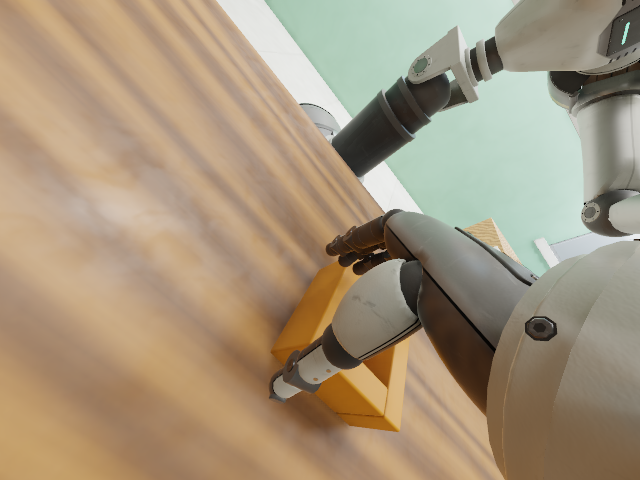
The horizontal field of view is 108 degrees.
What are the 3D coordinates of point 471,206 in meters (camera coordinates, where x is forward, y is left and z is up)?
(2.888, -1.884, 0.417)

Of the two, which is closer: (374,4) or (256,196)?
(256,196)

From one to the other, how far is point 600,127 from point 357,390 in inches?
28.77

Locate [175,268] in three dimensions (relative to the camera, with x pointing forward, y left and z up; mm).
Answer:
(159, 99, -20)

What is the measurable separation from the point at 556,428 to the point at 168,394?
16.5 cm

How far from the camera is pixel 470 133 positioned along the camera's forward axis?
8.131 ft

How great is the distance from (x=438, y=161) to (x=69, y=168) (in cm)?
315.0

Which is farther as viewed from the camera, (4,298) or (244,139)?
(244,139)

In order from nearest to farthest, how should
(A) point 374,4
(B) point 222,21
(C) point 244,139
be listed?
(C) point 244,139
(B) point 222,21
(A) point 374,4

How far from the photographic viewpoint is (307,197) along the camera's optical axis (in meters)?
0.294

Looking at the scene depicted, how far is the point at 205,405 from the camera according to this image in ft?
0.457

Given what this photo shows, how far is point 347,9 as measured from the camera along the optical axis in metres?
2.276

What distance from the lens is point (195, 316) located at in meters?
0.155

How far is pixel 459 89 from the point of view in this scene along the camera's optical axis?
23.92 inches

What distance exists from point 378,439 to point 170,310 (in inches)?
8.42

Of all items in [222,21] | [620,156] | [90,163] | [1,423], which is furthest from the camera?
[620,156]

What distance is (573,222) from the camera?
2.596 metres

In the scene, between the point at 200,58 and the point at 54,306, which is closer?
the point at 54,306

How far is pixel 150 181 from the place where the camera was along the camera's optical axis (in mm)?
172

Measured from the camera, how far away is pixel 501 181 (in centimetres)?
262.3

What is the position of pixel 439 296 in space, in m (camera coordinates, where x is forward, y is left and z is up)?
(0.061, -0.031, -0.015)

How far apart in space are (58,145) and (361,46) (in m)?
3.031
